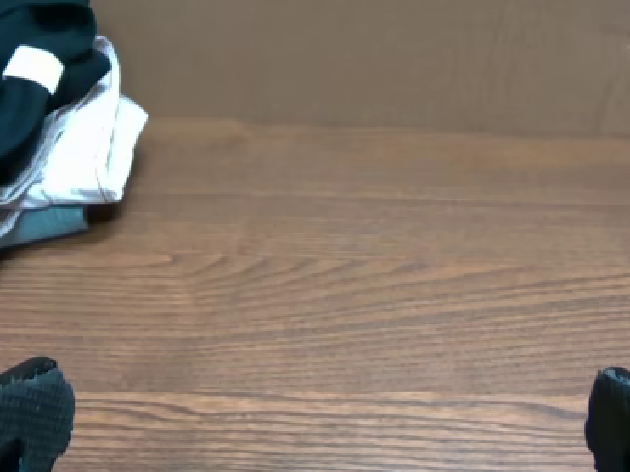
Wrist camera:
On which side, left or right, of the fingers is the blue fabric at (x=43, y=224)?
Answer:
Left
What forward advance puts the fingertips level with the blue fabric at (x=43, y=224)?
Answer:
0.26m
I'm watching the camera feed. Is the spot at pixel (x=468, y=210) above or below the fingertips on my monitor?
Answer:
Above
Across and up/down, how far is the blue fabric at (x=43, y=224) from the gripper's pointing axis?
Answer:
0.20m to the left, 0.12m down
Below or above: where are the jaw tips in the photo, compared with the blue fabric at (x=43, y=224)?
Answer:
Below
